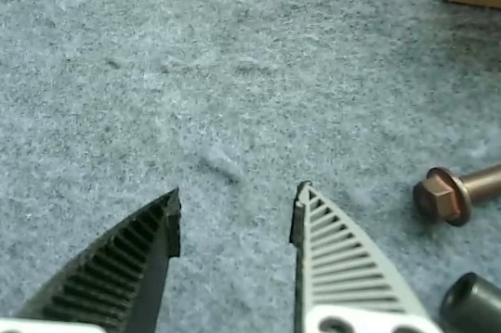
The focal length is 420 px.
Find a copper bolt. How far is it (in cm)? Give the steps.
Location: (446, 195)
Endpoints: (456, 175), (459, 226)
Span in the image = sqrt((459 - 456)^2 + (226 - 175)^2) = 51 px
True span ≈ 1.7 cm
Distance from the camera = focal length * true span / span in the image = 420 * 1.7 / 51 = 14.0 cm
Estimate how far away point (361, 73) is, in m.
0.170
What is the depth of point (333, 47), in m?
0.176
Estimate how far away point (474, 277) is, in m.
0.129
